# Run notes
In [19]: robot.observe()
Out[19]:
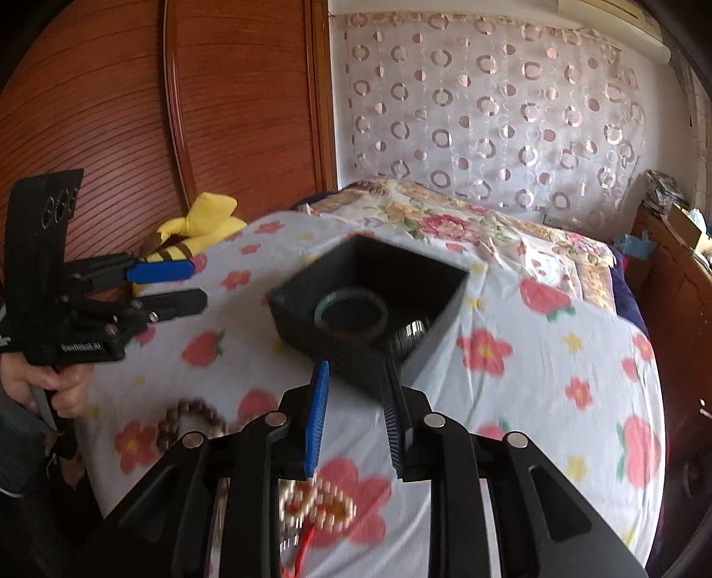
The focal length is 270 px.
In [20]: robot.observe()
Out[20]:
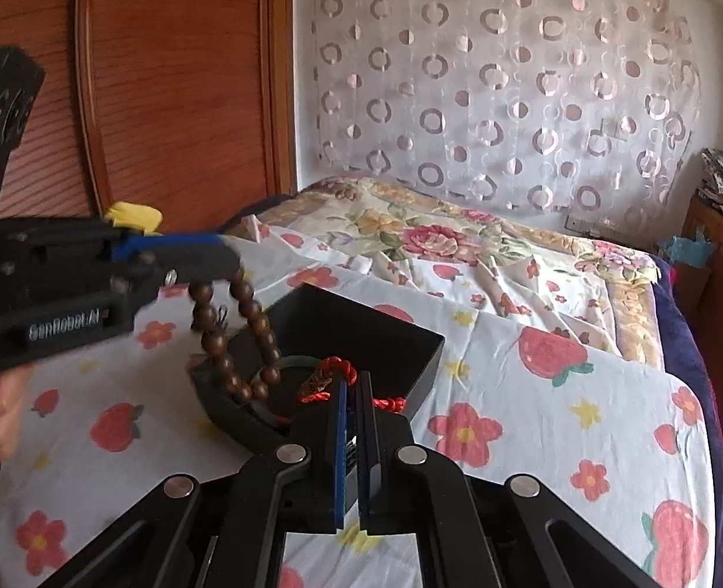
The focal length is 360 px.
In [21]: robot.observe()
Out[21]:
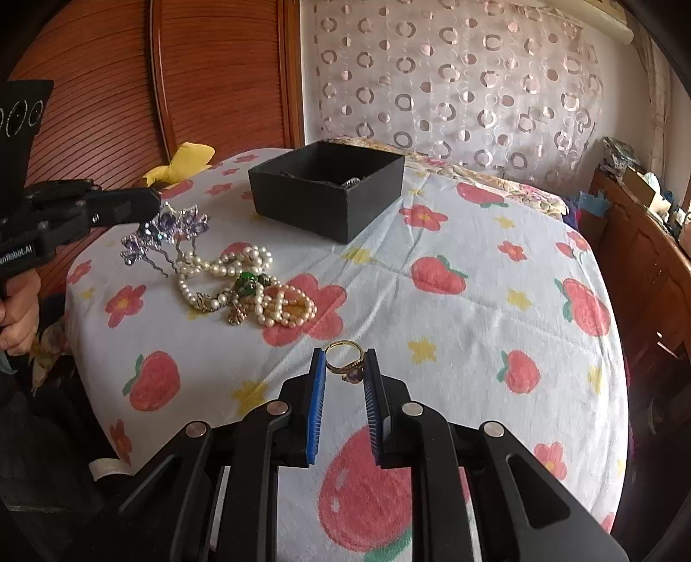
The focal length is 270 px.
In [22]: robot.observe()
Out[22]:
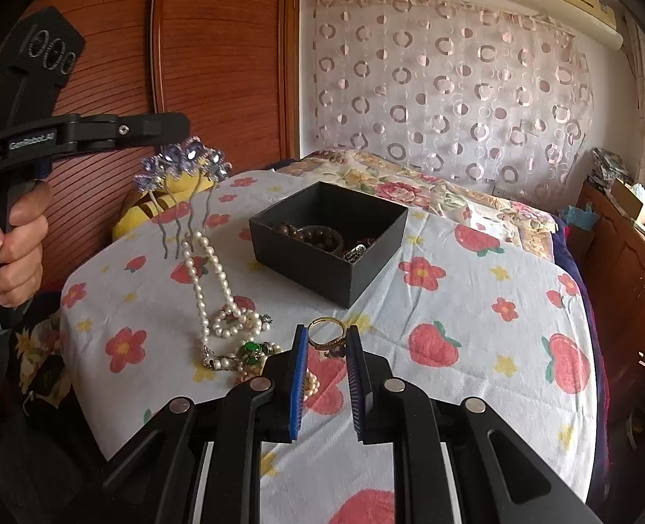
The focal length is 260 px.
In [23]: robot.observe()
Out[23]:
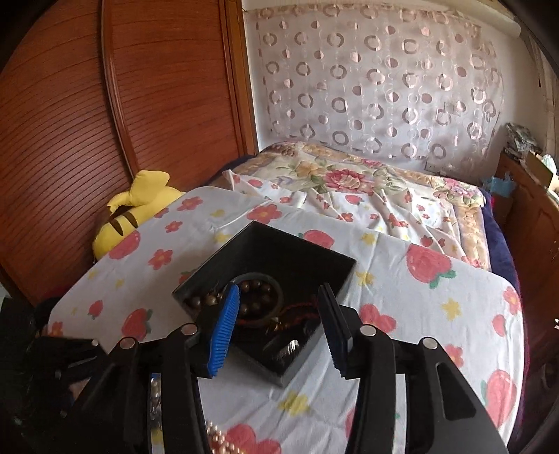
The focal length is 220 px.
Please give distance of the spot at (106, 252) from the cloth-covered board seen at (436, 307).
Around 29.8 inches

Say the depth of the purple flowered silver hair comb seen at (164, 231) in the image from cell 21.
Around 5.3 inches

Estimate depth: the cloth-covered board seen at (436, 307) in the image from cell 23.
Around 7.7 inches

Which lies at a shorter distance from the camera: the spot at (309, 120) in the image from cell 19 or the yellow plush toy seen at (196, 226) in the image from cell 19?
The yellow plush toy seen at (196, 226) in the image from cell 19

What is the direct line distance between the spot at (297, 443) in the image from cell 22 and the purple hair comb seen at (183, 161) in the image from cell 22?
Around 7.7 inches

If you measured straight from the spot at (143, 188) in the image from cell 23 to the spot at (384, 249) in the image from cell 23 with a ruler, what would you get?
Around 26.5 inches

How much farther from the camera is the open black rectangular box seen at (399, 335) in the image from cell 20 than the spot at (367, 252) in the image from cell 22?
1.4 inches

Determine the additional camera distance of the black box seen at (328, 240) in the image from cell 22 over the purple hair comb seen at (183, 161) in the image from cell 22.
Around 7.1 inches

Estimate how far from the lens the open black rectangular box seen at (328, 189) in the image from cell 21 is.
Around 8.4 inches

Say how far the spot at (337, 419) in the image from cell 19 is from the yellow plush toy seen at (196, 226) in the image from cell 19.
Around 25.8 inches

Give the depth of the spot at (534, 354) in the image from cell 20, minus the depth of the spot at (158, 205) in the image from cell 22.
-12.9 inches

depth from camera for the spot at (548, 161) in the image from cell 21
Around 53.7 inches

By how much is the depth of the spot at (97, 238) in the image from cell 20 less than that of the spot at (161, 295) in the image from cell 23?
4.2 inches

